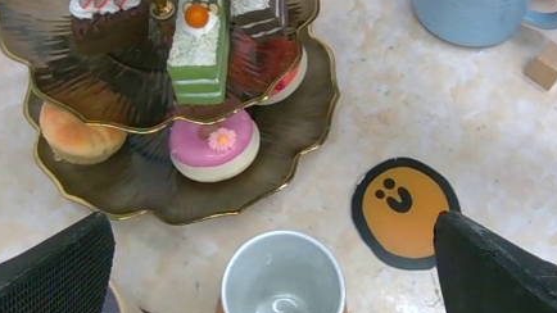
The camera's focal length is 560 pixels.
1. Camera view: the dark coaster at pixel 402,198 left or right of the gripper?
right
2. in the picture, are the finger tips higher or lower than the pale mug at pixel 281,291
higher
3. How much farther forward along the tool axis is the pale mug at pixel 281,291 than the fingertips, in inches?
3.5 inches
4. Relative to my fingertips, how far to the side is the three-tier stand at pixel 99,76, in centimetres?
10.7 centimetres left
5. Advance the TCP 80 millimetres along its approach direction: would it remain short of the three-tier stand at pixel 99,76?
yes
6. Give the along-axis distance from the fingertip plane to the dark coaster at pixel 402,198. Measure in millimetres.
170 millimetres
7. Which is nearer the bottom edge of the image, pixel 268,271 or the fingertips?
pixel 268,271
